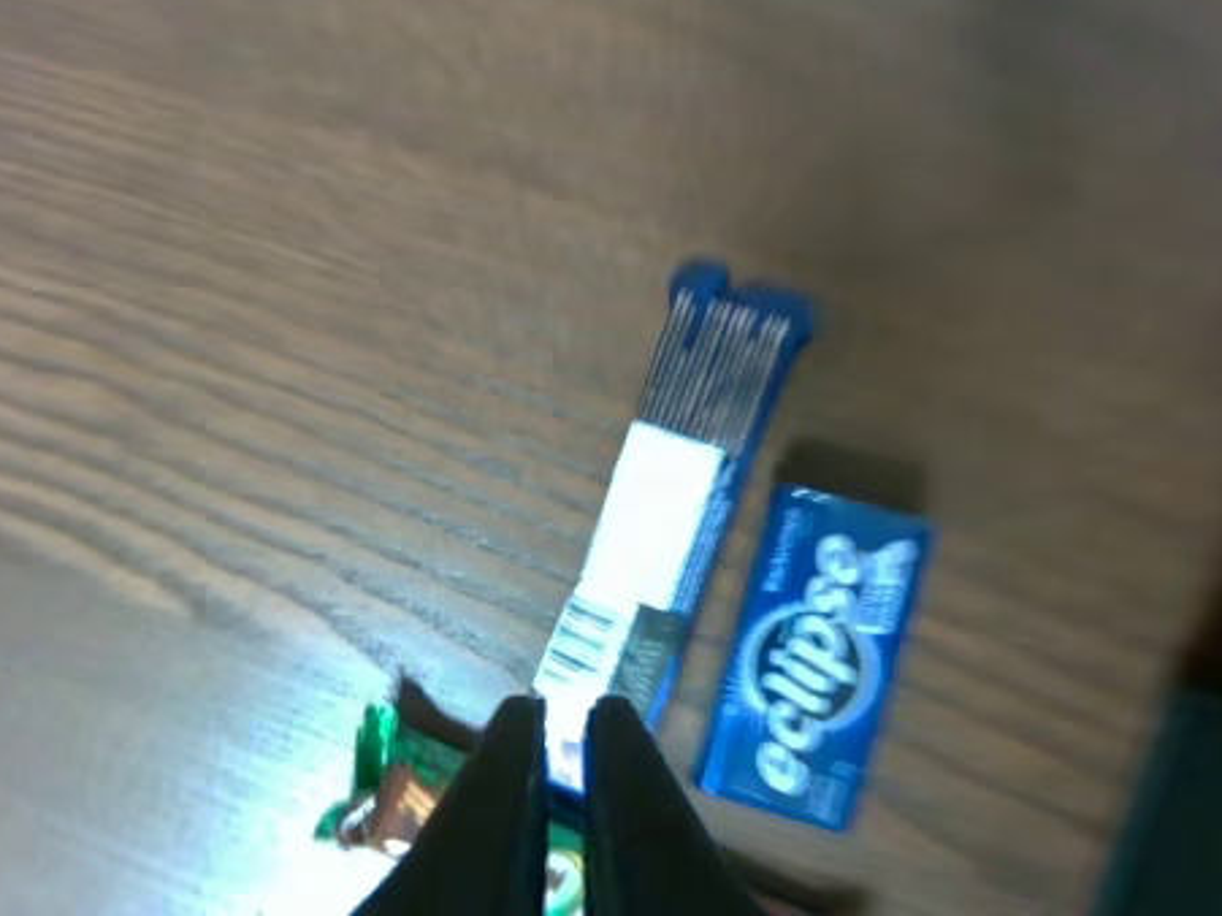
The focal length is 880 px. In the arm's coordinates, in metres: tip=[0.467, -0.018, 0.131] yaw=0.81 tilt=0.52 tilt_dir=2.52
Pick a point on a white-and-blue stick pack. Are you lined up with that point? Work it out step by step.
White-and-blue stick pack: at (665, 527)
Going straight down, the gripper lands at: (595, 595)
Error right in the picture ≈ 0.017 m
Error up in the picture ≈ 0.018 m
Picture right, in the arm's axes = (cos(yaw), sin(yaw)) = (cos(0.81), sin(0.81)) = (0.689, 0.724)
Picture up, in the arm's axes = (-sin(yaw), cos(yaw)) = (-0.724, 0.689)
Move = error right × picture right + error up × picture up = 0.017 × (0.689, 0.724) + 0.018 × (-0.724, 0.689) = (-0.001, 0.025) m
Goal = tip + move = (0.467, -0.018) + (-0.001, 0.025) = (0.466, 0.007) m
Length of the move = √((-0.001)² + 0.025²) = 0.025 m
Lined up (within 0.02 m)? 0.025 ≥ 0.02, so no
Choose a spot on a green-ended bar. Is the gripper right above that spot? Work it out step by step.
Green-ended bar: at (396, 781)
Going straight down, the gripper lands at: (595, 595)
Error right in the picture ≈ -0.050 m
Error up in the picture ≈ -0.048 m
Picture right, in the arm's axes = (cos(yaw), sin(yaw)) = (cos(0.81), sin(0.81)) = (0.689, 0.724)
Picture up, in the arm's axes = (-sin(yaw), cos(yaw)) = (-0.724, 0.689)
Move = error right × picture right + error up × picture up = -0.050 × (0.689, 0.724) + (-0.048) × (-0.724, 0.689) = (0.000, -0.069) m
Goal = tip + move = (0.467, -0.018) + (0.000, -0.069) = (0.467, -0.087) m
Length of the move = √(0.000² + (-0.069)²) = 0.069 m
Lined up (within 0.02 m)? 0.069 ≥ 0.02, so no
